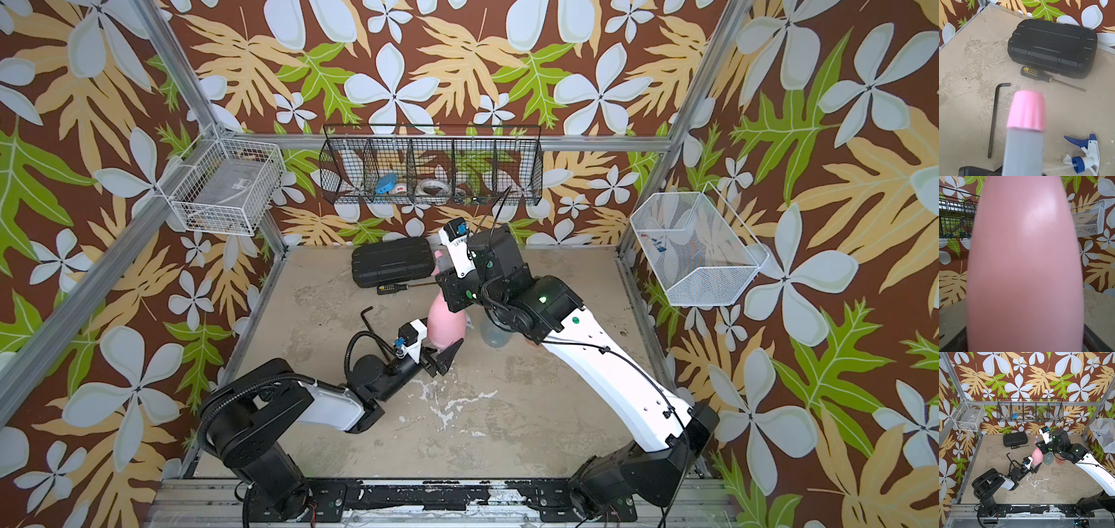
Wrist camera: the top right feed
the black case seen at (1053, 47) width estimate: 5.7 inches.
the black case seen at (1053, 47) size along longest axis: 9.7 inches.
